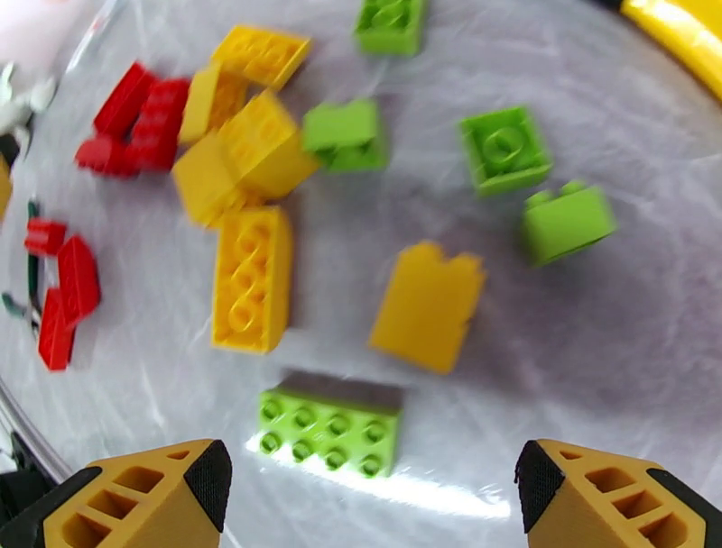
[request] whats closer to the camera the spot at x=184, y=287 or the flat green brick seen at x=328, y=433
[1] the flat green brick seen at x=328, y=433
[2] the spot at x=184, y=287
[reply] [1] the flat green brick seen at x=328, y=433
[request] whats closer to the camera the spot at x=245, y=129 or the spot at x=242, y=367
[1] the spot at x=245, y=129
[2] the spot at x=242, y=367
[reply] [1] the spot at x=245, y=129
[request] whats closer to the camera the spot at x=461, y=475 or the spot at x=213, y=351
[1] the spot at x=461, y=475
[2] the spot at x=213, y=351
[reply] [1] the spot at x=461, y=475
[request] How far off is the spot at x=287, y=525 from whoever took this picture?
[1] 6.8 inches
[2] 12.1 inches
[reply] [1] 6.8 inches
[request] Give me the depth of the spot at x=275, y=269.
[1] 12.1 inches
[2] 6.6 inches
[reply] [2] 6.6 inches
